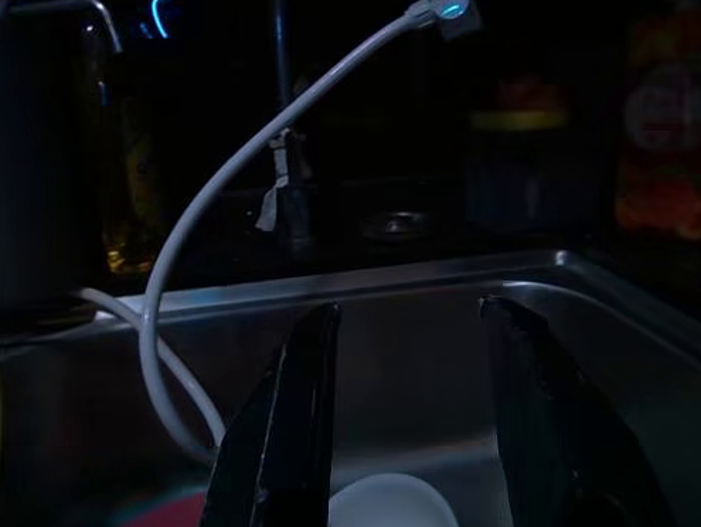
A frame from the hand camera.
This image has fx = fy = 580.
The depth of the spot at (169,371) is 51.4 cm.
The straight-line distance between the spot at (251,456) and the spot at (385,468) is 49.1 cm.
From the viewpoint of this photo, the spot at (41,182) is 47.8 cm away.
